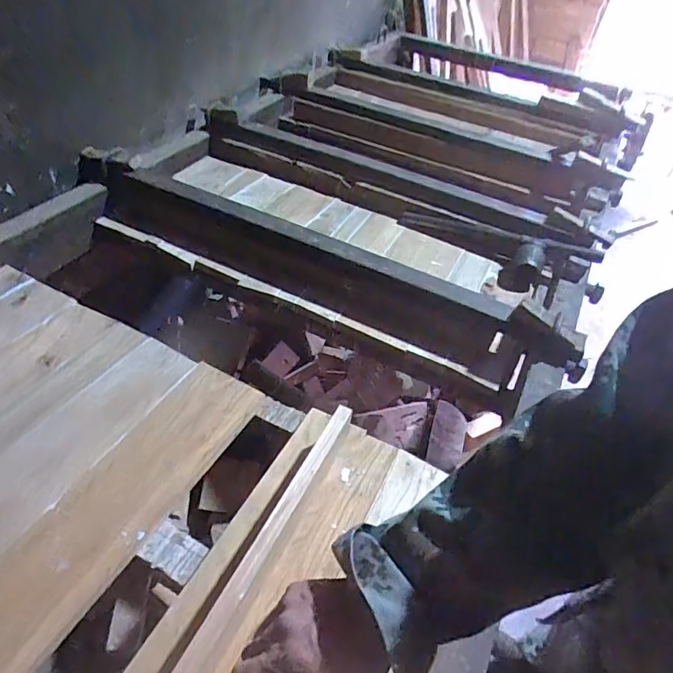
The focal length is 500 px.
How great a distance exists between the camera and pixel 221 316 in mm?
1564

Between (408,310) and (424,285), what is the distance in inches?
2.16

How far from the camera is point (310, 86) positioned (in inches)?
60.22

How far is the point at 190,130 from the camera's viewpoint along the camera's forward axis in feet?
4.550

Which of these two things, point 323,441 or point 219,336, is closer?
point 323,441

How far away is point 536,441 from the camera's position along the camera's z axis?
357 mm

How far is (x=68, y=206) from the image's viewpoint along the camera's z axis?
108.9cm

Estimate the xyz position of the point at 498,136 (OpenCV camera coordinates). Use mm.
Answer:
(510, -628, 1582)

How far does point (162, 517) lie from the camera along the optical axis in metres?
0.706

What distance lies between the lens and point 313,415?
0.785m

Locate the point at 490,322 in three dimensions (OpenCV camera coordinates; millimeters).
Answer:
(275, -25, 896)

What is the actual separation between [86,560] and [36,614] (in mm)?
72

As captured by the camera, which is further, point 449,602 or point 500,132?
point 500,132

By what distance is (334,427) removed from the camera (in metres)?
0.705

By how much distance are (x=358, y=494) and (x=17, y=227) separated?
35.34 inches

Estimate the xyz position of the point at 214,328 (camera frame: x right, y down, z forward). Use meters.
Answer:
(-0.385, -0.025, 1.585)

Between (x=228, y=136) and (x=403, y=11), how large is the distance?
65.90 inches

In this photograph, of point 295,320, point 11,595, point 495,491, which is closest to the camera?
point 495,491

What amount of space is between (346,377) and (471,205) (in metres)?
0.646

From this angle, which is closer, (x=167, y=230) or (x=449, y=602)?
(x=449, y=602)

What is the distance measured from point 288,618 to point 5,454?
55.8 centimetres

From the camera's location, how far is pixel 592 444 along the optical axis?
1.104ft

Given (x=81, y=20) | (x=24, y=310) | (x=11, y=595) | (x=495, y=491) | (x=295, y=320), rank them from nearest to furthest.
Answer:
1. (x=495, y=491)
2. (x=11, y=595)
3. (x=24, y=310)
4. (x=81, y=20)
5. (x=295, y=320)
